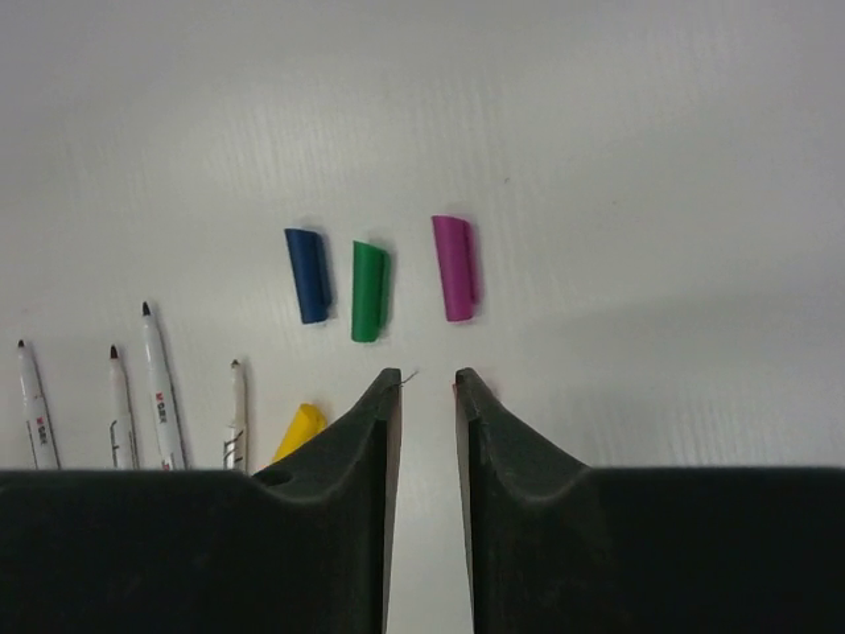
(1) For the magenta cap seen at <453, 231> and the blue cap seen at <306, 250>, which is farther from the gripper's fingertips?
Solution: blue cap
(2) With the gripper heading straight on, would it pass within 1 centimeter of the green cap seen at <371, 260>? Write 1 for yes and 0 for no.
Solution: 0
